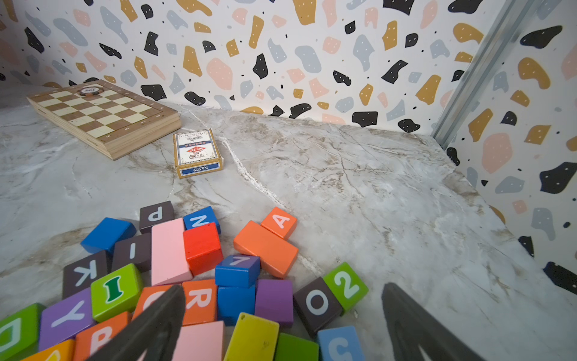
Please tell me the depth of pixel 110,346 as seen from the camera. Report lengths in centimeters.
6 cm
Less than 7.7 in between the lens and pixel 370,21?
nope
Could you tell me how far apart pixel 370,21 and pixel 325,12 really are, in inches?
3 in
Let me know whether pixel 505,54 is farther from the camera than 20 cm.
yep
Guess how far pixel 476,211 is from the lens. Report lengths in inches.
11 in
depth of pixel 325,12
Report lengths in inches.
14 in
